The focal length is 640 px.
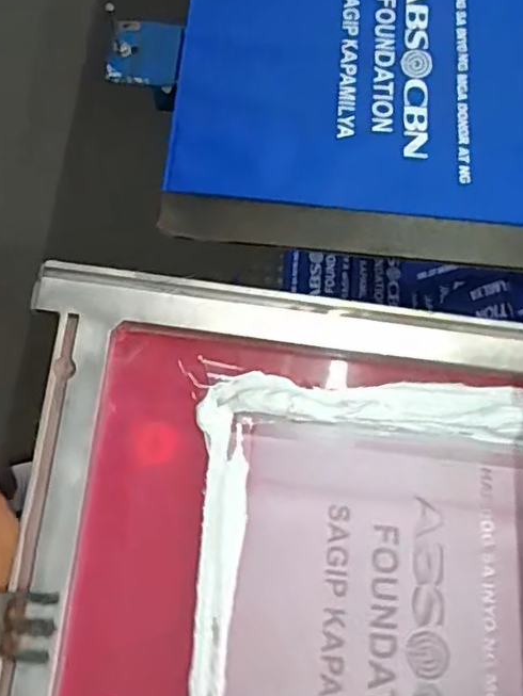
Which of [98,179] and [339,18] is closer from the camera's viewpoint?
[339,18]

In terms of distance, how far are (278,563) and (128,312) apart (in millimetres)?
208

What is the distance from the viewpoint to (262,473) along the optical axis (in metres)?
0.490

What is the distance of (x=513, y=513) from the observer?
1.666 ft

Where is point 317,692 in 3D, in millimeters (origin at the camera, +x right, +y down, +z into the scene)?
(36, 226, 469)

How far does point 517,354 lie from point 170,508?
0.930 ft

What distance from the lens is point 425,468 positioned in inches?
19.93

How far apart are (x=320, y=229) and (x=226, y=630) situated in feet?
1.071

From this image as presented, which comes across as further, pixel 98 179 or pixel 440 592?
pixel 98 179

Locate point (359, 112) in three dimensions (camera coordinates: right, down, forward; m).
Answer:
(0.094, -0.229, 0.603)

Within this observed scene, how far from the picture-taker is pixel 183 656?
0.463 metres

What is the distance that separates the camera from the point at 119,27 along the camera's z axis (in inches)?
24.14

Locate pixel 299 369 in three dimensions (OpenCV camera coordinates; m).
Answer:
(0.028, 0.014, 0.507)

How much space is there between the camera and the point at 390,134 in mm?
599

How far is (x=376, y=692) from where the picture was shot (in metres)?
0.475

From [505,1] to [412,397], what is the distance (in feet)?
1.426

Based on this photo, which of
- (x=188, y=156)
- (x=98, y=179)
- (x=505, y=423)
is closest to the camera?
(x=505, y=423)

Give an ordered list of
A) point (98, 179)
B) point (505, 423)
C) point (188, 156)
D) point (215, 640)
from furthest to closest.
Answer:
point (98, 179), point (188, 156), point (505, 423), point (215, 640)

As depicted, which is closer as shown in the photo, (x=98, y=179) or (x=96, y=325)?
(x=96, y=325)

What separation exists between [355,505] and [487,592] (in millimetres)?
109

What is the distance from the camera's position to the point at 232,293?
486mm

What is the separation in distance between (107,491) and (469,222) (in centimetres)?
38.4

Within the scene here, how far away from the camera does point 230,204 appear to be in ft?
1.894
